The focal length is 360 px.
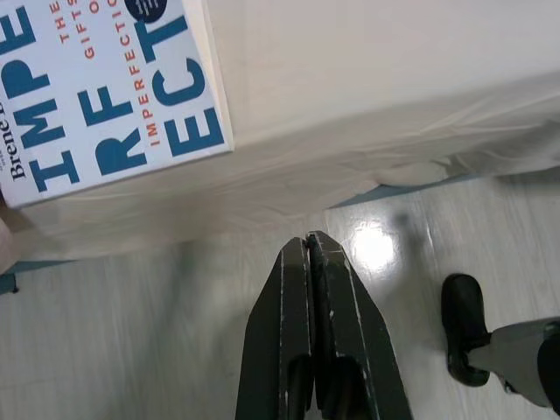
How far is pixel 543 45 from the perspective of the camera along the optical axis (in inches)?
8.73

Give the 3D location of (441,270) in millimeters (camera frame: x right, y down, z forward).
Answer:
(300, 121, 654)

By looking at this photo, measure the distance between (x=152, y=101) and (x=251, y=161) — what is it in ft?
0.265

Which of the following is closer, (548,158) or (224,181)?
(224,181)

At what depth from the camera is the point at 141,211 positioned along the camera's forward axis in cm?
31.6

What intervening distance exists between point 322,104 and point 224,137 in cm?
7.1

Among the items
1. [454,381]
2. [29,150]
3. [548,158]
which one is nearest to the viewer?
[29,150]

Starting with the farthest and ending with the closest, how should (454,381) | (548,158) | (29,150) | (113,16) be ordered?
(454,381)
(548,158)
(29,150)
(113,16)

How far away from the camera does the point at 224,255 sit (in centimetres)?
69.6

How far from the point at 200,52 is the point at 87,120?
0.100 meters

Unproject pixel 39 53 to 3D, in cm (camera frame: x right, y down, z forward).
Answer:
(-17.4, -11.0, 25.1)

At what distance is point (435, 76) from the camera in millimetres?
231

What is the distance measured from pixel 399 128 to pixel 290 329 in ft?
0.705

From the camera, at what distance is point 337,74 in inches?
9.44

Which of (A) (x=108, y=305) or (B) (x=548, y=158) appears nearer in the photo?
(B) (x=548, y=158)

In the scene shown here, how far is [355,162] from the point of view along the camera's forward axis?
0.285m

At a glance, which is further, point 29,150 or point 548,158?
point 548,158

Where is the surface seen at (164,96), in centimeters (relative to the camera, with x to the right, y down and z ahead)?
(-8.1, -7.5, 23.9)

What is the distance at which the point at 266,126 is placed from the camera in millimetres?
251

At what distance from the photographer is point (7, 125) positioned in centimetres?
26.7

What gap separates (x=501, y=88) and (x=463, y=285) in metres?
0.484

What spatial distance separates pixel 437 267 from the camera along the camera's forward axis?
25.79 inches

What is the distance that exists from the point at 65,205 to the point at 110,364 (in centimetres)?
53.8
